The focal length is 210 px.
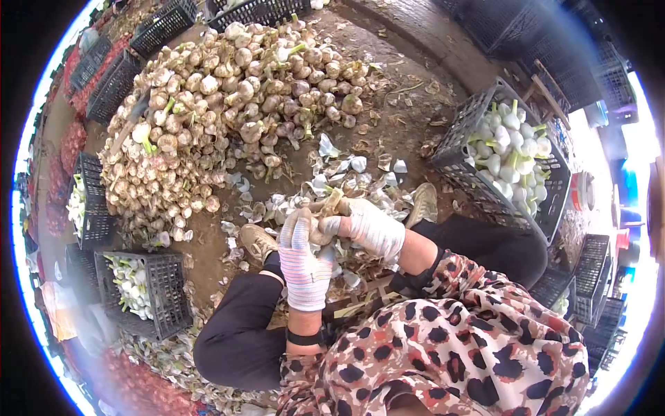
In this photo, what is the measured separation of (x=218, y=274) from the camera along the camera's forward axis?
68.0cm

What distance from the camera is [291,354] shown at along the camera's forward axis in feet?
1.01

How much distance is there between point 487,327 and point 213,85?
0.77m

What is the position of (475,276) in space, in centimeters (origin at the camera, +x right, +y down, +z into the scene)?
(22.2, 10.6, 28.7)

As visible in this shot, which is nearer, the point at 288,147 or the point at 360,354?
the point at 360,354

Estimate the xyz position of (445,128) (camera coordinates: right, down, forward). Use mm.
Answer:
(402, -318, 697)

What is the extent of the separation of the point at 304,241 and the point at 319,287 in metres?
0.08

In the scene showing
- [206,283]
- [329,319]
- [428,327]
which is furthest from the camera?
[206,283]

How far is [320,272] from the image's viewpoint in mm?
317

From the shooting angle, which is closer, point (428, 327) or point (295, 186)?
point (428, 327)

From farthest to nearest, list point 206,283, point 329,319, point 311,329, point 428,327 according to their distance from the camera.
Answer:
point 206,283
point 329,319
point 311,329
point 428,327

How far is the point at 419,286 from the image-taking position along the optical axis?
0.33 m

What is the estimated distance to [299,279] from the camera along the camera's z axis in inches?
12.06

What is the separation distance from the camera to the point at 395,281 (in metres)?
0.36

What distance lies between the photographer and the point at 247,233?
63.8 centimetres

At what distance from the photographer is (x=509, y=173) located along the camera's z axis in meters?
0.48

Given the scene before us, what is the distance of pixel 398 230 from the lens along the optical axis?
31.5cm

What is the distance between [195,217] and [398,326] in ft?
2.60

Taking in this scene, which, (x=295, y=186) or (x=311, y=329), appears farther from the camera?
(x=295, y=186)

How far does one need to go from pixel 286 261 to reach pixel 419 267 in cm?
20.8

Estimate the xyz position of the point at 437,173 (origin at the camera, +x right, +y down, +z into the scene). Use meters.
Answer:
(0.360, -0.139, 0.720)

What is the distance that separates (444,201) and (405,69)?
564 mm

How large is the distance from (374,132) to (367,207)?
1.567ft
